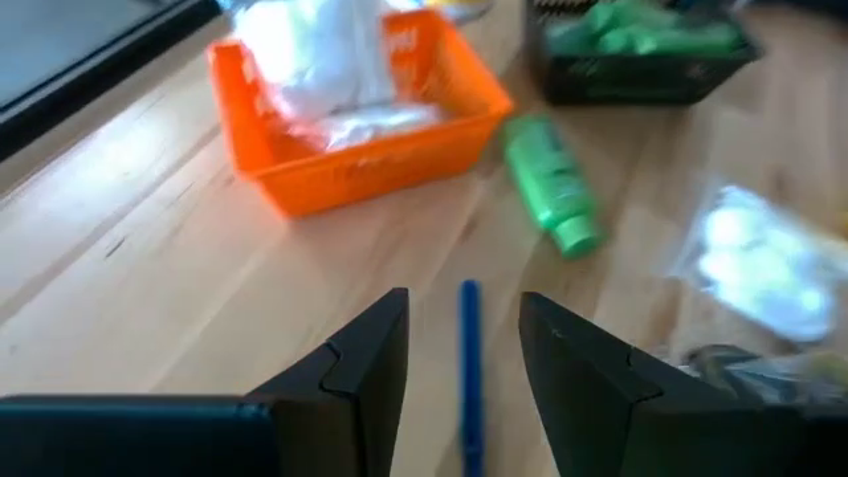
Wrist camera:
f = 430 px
In the image, the sideways direction toward the orange bin seen at [358, 126] for the gripper is left.
The way the thin blue stick seen at [468, 365] must go, vertically in the frame, to land at the orange bin seen at [358, 126] is up.
On the horizontal axis of the image, the thin blue stick seen at [468, 365] is positioned relative to the gripper on the right.
